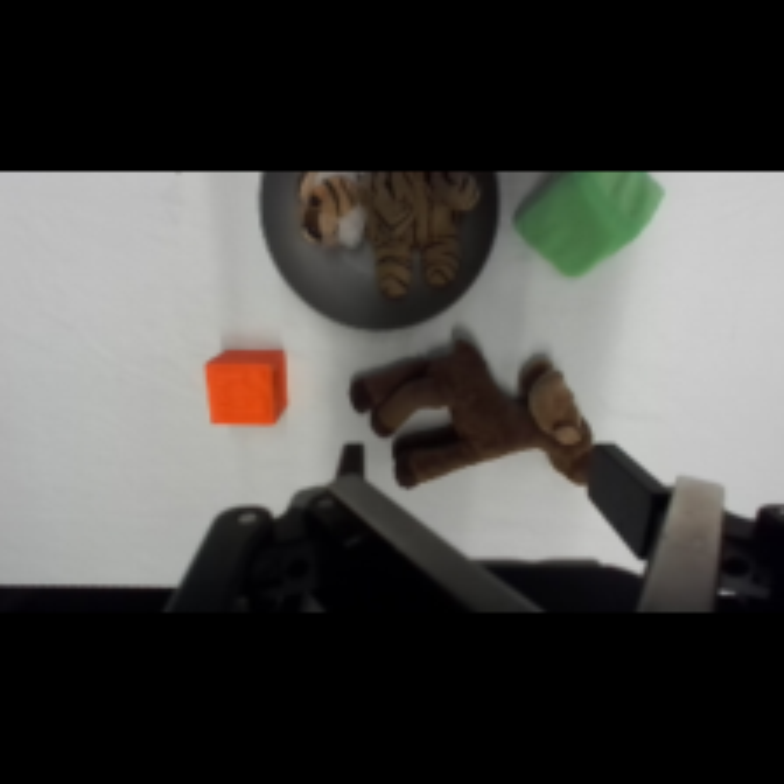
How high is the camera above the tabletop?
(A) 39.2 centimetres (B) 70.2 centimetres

A

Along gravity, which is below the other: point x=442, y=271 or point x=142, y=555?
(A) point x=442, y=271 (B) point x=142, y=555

B

